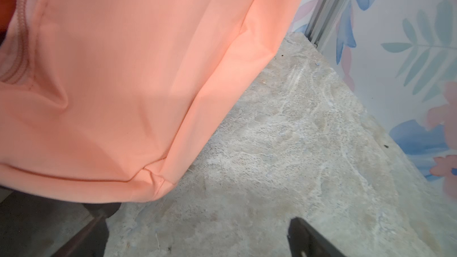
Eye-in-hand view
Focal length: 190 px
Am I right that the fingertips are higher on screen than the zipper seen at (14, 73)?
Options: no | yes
no
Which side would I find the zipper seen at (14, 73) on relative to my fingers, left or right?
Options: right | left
left
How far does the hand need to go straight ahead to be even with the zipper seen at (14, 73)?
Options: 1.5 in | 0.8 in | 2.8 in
1.5 in
